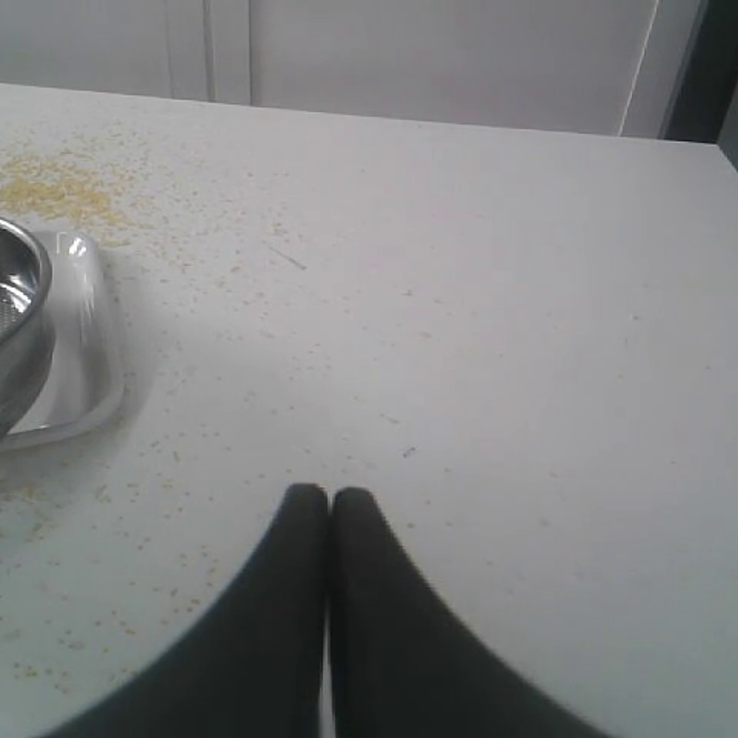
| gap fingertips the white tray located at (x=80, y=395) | 29cm. |
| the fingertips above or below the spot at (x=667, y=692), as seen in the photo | Above. |
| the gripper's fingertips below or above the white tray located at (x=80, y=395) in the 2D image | Below. |
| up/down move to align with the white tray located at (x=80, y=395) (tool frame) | Down 9cm. |
